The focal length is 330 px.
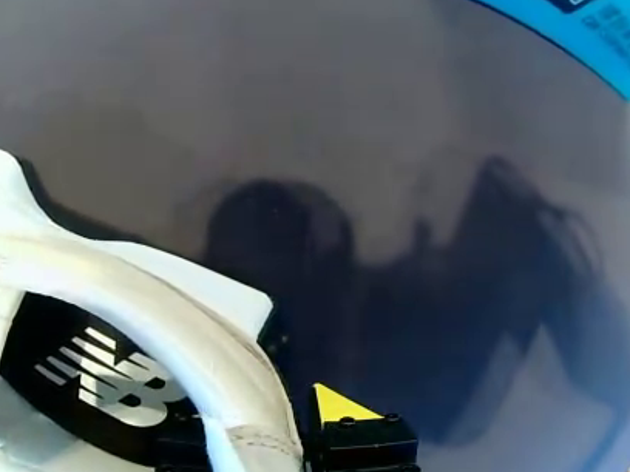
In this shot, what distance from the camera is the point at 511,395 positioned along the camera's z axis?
0.18 metres

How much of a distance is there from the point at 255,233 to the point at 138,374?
0.08m

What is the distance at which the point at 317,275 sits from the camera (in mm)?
154

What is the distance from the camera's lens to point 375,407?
0.517 ft

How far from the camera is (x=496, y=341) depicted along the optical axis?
6.94 inches

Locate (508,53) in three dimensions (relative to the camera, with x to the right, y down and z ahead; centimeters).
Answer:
(15.4, -14.7, 19.3)

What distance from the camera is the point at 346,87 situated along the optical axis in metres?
0.16

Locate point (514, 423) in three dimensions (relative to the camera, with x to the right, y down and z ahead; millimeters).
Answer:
(155, 135, 181)

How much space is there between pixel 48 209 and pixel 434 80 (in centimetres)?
22.8

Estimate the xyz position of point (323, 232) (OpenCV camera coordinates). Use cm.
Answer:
(0.4, -0.2, 15.5)

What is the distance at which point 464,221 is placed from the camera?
0.17 meters

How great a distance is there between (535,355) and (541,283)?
53 millimetres

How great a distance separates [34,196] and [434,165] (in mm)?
218

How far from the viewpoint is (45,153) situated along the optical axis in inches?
4.94

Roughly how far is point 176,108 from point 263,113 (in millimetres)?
43

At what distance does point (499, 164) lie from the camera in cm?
18.1

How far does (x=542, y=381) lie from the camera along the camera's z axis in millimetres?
188

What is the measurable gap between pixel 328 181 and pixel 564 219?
189mm

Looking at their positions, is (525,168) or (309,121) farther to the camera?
(525,168)

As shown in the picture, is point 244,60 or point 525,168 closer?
point 244,60

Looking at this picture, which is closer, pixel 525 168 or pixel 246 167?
pixel 246 167
